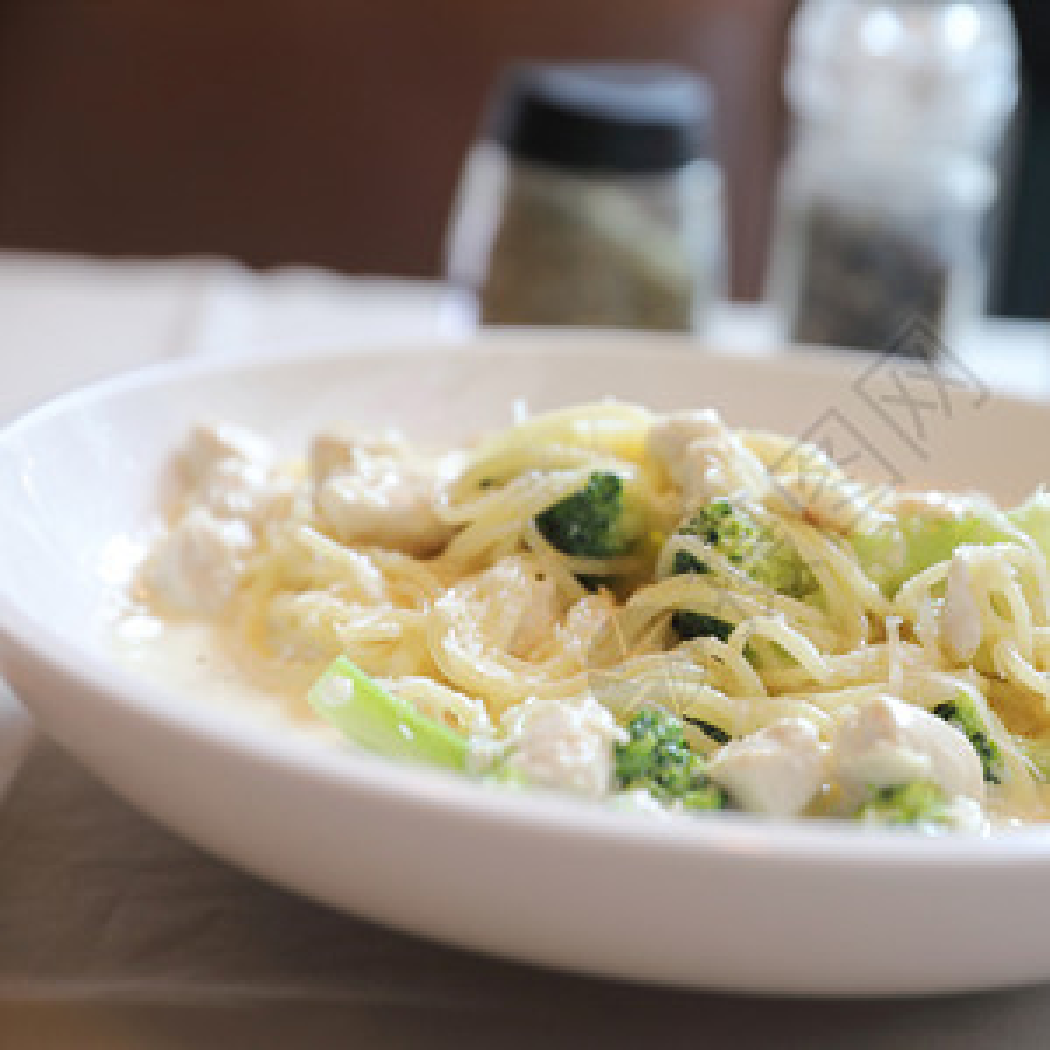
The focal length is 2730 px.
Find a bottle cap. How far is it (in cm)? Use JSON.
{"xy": [603, 117], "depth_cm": 63.0}
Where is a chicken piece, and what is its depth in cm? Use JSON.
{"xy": [904, 750], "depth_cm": 34.9}
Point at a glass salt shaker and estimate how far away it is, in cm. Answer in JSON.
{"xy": [593, 201], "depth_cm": 63.6}
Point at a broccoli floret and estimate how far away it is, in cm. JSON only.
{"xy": [960, 530], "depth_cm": 41.6}
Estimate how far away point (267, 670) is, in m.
0.411
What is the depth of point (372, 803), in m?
0.314
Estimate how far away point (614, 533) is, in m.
0.428
